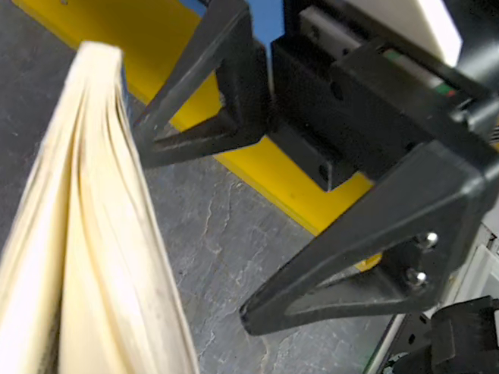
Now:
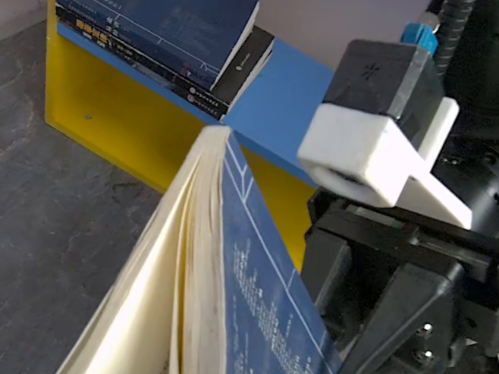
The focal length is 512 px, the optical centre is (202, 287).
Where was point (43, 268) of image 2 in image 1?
[3, 175]
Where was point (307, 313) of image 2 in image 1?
moved
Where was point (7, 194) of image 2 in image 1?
out of view
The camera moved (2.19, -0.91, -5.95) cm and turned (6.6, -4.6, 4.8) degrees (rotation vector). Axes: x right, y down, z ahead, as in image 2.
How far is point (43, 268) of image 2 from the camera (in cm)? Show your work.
Same point in image 1: (3, 175)
Lens distortion: small, but non-square pixels can throw off triangulation
Depth ≈ 57.4 cm
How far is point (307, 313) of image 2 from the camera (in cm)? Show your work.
Same point in image 1: it moved, so can't triangulate
Depth ≈ 19.4 cm
